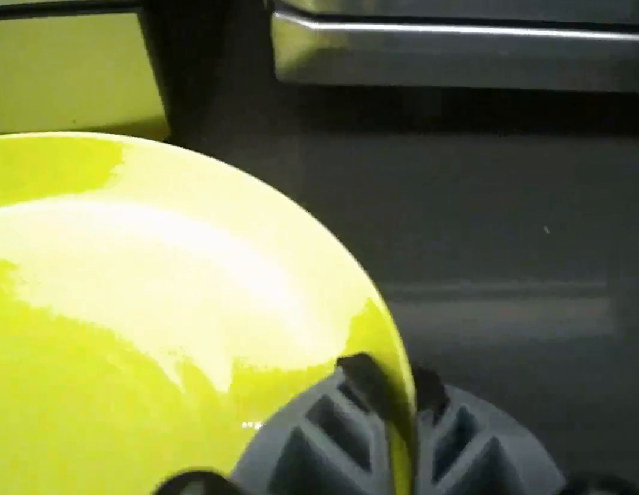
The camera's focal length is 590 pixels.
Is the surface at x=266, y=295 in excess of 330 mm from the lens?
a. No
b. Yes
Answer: a
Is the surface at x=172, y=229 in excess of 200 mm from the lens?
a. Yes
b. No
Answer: b
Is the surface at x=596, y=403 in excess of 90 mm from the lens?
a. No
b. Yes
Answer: b
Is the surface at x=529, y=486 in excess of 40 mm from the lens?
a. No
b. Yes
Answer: b
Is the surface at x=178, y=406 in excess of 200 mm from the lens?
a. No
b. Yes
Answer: a
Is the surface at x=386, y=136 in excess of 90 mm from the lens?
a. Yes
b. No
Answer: a
